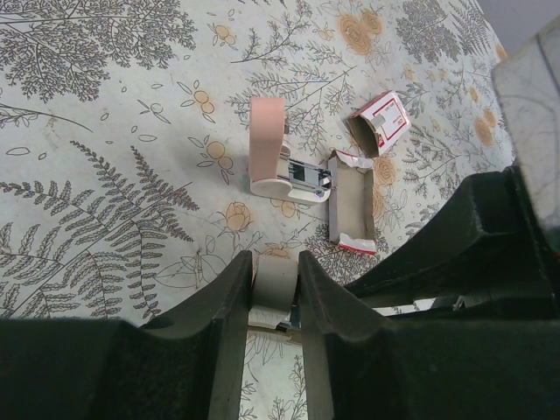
(1) camera to the spot at (179, 147) distance pls
(Unit: cm) Leave out the unit.
Solution: 20.0
(2) The spot at (156, 59) from the spot at (161, 72), distance, in cm? Leave out the unit.
Solution: 0.8
(3) Identify the one closer to the camera: the spot at (156, 59) or the spot at (370, 319).
Solution: spot at (370, 319)
